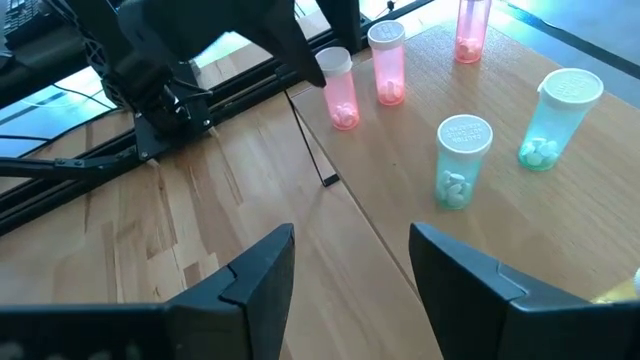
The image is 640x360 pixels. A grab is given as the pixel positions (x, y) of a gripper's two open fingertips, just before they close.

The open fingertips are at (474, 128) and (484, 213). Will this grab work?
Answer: Yes

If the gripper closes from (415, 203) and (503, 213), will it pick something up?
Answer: No

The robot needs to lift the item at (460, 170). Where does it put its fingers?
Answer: [[415, 159], [503, 174]]

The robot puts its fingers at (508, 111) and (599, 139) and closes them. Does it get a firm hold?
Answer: Yes

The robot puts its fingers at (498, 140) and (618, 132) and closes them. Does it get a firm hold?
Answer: Yes

